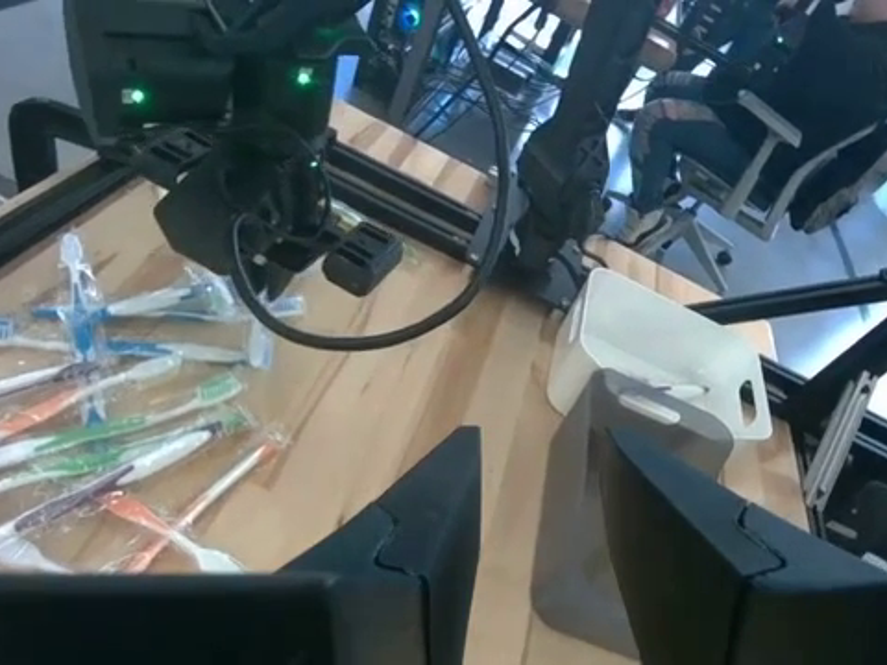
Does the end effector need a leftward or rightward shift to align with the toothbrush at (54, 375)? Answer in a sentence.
The side of the gripper that the toothbrush at (54, 375) is on is the left.
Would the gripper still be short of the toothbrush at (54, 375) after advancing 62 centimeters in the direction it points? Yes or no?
No
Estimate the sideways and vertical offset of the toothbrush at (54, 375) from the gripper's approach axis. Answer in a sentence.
To center the toothbrush at (54, 375) on the tool axis, the gripper moves 29.4 centimeters to the left and 9.7 centimeters down.
